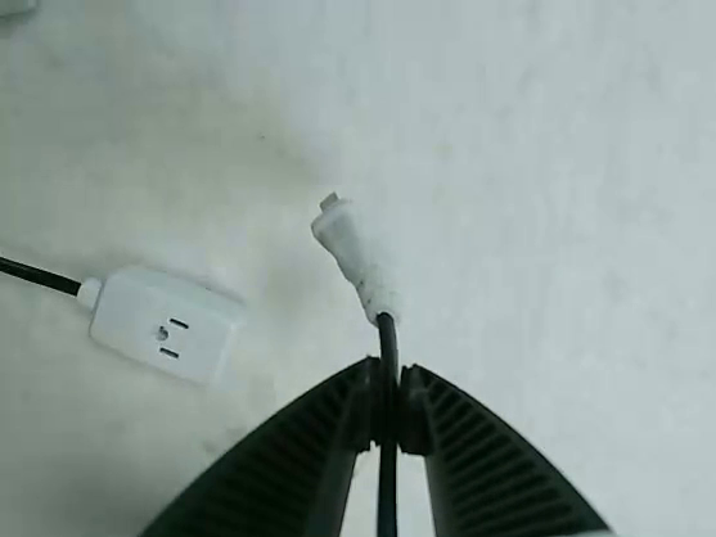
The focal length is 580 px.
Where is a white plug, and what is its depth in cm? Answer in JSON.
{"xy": [156, 317], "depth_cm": 21.5}
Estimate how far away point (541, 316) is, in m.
0.22
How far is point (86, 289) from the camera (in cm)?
21.5
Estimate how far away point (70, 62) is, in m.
0.20
